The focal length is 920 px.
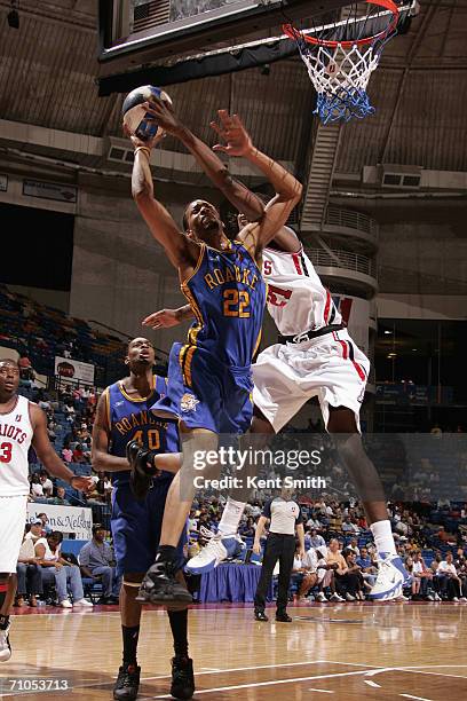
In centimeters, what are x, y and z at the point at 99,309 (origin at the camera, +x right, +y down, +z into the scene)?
(-367, -111, 2519)

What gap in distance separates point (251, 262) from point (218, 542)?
1705 millimetres

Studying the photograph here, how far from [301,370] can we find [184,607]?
1914 mm

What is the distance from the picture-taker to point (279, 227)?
5430 millimetres

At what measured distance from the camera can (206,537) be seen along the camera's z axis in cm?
857

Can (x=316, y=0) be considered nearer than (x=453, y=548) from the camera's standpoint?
Yes

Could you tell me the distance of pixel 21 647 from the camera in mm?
7551

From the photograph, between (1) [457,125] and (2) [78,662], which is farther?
(1) [457,125]

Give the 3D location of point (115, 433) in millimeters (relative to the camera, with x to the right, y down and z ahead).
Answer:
(-756, 529, 5895)

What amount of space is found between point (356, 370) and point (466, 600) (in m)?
12.8

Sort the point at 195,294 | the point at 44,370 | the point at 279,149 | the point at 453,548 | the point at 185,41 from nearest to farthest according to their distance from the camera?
the point at 195,294, the point at 185,41, the point at 453,548, the point at 44,370, the point at 279,149

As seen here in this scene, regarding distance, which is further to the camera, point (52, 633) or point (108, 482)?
point (108, 482)

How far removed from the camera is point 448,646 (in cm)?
877

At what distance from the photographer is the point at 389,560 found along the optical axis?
17.3 feet

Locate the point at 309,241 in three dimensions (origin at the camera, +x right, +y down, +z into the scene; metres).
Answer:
(2.04, -2.93, 24.75)

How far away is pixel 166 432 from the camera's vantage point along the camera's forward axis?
5820mm

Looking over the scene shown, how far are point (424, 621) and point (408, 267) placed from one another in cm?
1643

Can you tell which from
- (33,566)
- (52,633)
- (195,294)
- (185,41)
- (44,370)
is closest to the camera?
(195,294)

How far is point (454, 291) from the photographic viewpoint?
27172mm

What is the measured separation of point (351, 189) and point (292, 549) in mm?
16881

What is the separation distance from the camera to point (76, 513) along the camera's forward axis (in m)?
13.7

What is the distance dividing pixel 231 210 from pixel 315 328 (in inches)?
742

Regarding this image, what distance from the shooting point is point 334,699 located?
5.25m
